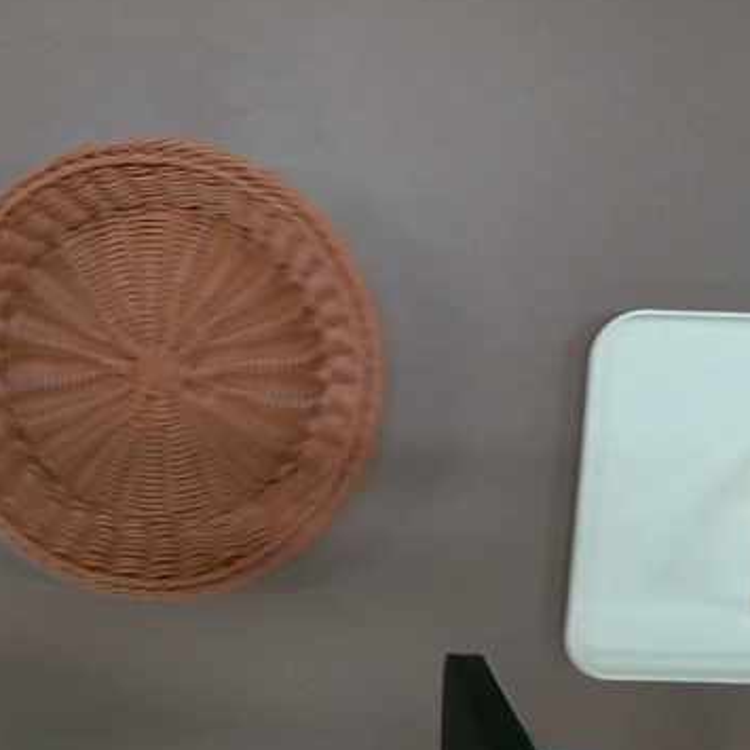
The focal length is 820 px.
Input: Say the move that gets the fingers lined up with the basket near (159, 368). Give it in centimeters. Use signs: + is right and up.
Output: [-6.1, +0.8]
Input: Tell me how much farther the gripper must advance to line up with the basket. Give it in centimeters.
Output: 40.4
